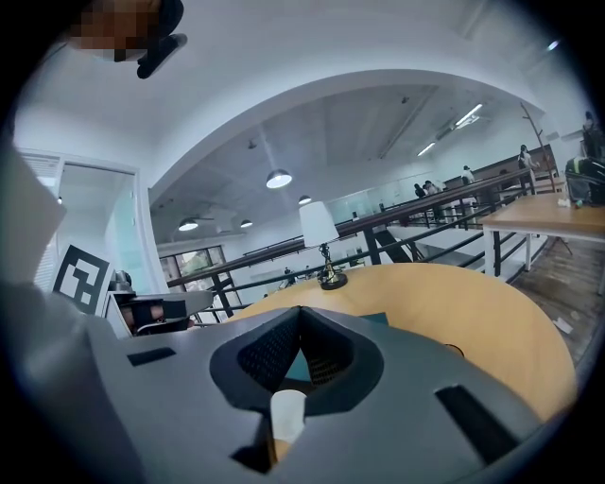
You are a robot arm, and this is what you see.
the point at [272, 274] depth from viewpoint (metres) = 6.3
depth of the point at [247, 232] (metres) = 6.3
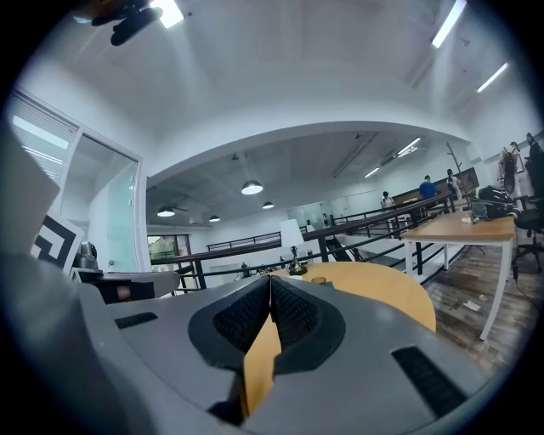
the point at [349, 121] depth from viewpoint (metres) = 1.2
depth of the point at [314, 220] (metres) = 5.9
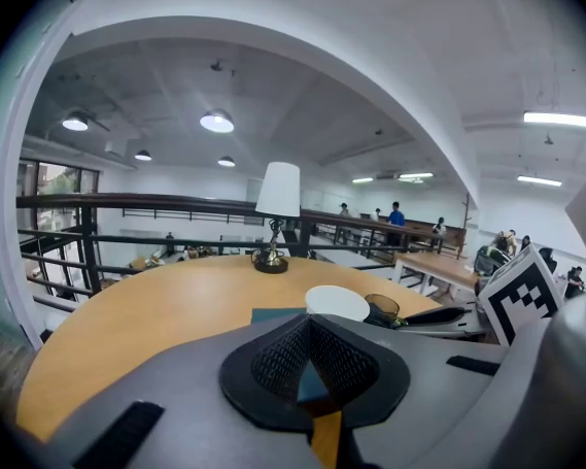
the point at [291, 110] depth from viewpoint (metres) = 3.2
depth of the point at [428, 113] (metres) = 1.2
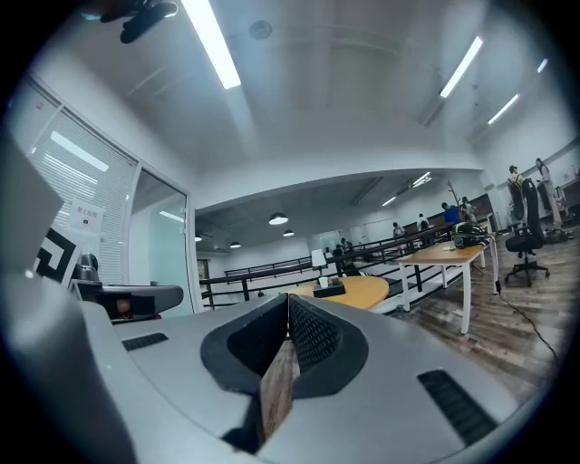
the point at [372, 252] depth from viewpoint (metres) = 1.7
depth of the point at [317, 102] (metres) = 2.0
